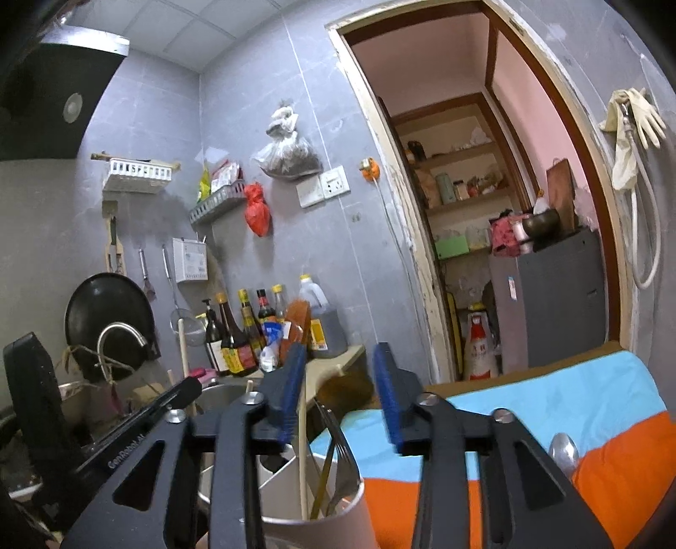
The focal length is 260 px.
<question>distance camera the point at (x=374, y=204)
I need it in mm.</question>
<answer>That's 726 millimetres.</answer>
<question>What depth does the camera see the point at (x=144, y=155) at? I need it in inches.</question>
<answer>It's about 28.3 inches away.</answer>
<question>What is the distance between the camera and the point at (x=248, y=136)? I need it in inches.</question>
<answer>Looks like 34.5 inches.</answer>
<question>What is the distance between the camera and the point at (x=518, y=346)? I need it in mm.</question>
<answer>That's 996 millimetres.</answer>
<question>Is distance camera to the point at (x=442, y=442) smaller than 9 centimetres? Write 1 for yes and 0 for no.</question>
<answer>1</answer>
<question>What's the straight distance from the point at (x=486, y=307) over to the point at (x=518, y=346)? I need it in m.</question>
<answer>approx 0.578 metres</answer>
